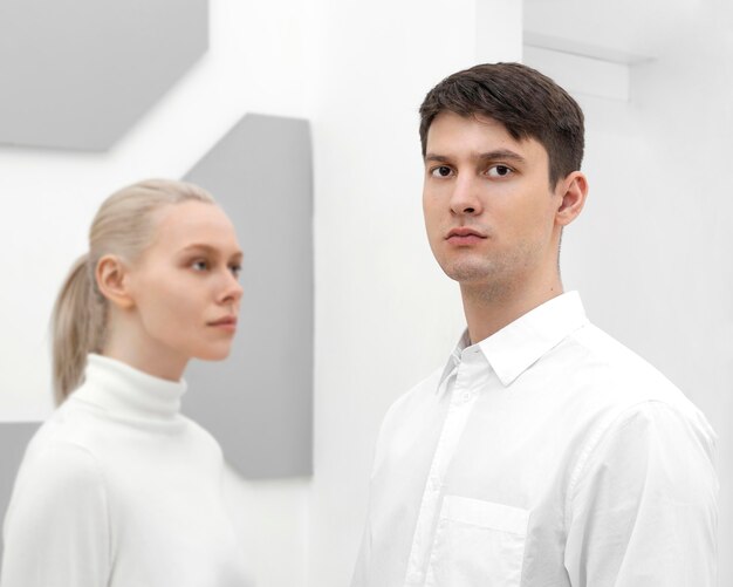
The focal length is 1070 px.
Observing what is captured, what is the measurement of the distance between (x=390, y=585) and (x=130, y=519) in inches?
15.6

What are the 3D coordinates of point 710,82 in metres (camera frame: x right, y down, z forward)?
(0.71, -0.43, 2.19)

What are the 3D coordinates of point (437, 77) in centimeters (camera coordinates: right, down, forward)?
(13, -40, 200)

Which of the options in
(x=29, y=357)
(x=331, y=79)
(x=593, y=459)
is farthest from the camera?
(x=331, y=79)

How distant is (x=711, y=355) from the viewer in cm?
219

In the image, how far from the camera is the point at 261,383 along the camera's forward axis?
217 centimetres

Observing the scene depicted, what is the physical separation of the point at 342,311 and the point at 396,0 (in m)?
0.64

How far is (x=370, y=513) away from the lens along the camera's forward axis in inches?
59.9

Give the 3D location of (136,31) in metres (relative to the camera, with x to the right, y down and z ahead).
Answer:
(-0.43, -0.49, 2.01)

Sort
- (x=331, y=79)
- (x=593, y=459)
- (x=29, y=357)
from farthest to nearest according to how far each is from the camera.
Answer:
1. (x=331, y=79)
2. (x=29, y=357)
3. (x=593, y=459)

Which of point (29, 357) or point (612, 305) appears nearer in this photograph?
point (29, 357)

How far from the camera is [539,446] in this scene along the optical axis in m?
1.27

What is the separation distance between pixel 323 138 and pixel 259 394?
55 cm

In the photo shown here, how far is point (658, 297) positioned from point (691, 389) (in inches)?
8.3

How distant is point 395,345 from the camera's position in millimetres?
2121

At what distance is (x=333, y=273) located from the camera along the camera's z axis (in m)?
2.25

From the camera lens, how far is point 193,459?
1.35m

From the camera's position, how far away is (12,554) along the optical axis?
1179 millimetres

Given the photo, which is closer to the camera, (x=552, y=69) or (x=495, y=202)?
(x=495, y=202)

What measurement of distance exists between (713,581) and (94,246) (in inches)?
32.2

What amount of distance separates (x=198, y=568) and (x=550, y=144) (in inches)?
26.6

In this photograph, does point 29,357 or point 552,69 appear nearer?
point 29,357

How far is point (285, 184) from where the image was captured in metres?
2.23
